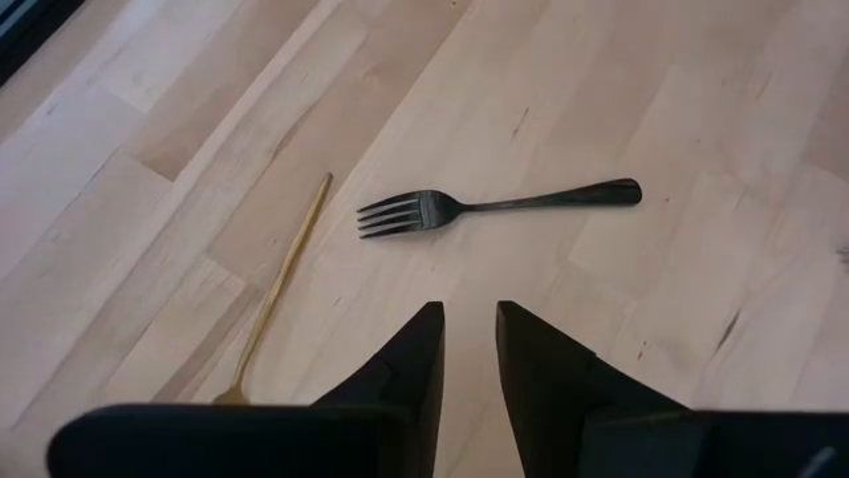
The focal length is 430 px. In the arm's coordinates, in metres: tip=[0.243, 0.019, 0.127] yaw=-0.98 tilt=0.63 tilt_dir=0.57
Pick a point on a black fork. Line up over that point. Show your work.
Black fork: at (498, 206)
Going straight down, the gripper lands at: (443, 346)
Error right in the image ≈ 0.034 m
Error up in the image ≈ 0.083 m
Image right, in the arm's axes = (cos(yaw), sin(yaw)) = (cos(-0.98), sin(-0.98)) = (0.557, -0.830)
Image up, in the arm's axes = (-sin(yaw), cos(yaw)) = (0.830, 0.557)
Move = error right × image right + error up × image up = 0.034 × (0.557, -0.830) + 0.083 × (0.830, 0.557) = (0.088, 0.018) m
New position = tip + move = (0.243, 0.019) + (0.088, 0.018) = (0.331, 0.037) m
Distance to move = √(0.088² + 0.018²) = 0.090 m
Already lined up (within 0.02 m)? 0.090 ≥ 0.02, so no
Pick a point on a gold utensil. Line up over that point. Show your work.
Gold utensil: at (283, 278)
Going straight down, the gripper lands at: (443, 346)
Error right in the image ≈ -0.095 m
Error up in the image ≈ 0.040 m
Image right, in the arm's axes = (cos(yaw), sin(yaw)) = (cos(-0.98), sin(-0.98)) = (0.557, -0.830)
Image up, in the arm's axes = (-sin(yaw), cos(yaw)) = (0.830, 0.557)
Move = error right × image right + error up × image up = -0.095 × (0.557, -0.830) + 0.040 × (0.830, 0.557) = (-0.020, 0.101) m
New position = tip + move = (0.243, 0.019) + (-0.020, 0.101) = (0.223, 0.120) m
Distance to move = √((-0.020)² + 0.101²) = 0.103 m
Already lined up (within 0.02 m)? 0.103 ≥ 0.02, so no
